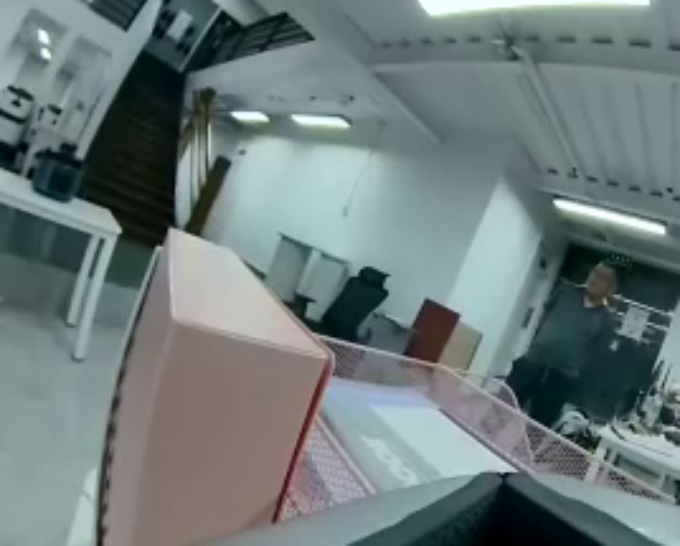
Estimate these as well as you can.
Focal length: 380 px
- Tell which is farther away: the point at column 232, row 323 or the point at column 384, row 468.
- The point at column 384, row 468.
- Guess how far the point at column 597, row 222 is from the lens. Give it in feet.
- 11.8ft.
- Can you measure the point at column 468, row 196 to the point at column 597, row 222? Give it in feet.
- 5.4ft.
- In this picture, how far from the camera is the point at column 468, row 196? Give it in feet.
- 11.6ft.
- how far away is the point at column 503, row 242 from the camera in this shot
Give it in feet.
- 12.1ft.
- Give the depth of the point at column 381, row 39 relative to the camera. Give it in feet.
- 10.0ft.
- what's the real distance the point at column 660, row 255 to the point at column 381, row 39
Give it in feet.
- 12.5ft.
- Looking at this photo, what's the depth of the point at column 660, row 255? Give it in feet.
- 11.0ft.
